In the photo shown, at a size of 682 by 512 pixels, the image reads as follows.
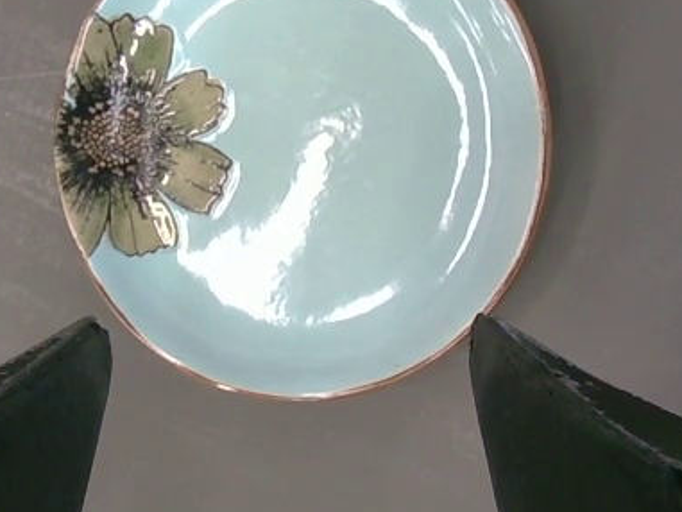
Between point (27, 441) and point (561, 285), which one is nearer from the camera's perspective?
point (27, 441)

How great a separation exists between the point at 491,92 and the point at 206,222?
127 millimetres

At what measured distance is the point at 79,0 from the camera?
11.82 inches

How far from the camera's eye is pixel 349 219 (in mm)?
284

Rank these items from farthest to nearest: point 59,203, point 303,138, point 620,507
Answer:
point 59,203, point 303,138, point 620,507

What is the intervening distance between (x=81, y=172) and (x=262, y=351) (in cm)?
10.7

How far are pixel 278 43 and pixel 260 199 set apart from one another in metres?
0.063

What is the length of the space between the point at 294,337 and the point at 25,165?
0.150 metres

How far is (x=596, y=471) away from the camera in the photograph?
90 mm

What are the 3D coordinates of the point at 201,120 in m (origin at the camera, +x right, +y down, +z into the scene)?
(-0.058, -0.056, 0.289)

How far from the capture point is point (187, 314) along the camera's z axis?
299mm

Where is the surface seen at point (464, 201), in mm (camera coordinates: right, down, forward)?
(47, -21, 271)

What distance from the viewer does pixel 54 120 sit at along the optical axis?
0.932ft

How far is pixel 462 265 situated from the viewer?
0.890 feet

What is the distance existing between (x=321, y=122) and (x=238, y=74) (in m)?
0.040

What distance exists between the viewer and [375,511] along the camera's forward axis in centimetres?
30.9

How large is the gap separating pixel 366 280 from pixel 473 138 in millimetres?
70

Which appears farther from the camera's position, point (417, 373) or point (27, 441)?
point (417, 373)

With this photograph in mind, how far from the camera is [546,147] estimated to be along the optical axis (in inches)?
9.96

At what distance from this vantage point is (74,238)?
0.318 m

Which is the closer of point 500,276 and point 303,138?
point 500,276

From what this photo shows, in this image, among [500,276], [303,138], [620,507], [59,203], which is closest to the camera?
[620,507]

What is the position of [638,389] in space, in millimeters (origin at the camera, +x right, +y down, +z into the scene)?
(116, 52, 280)
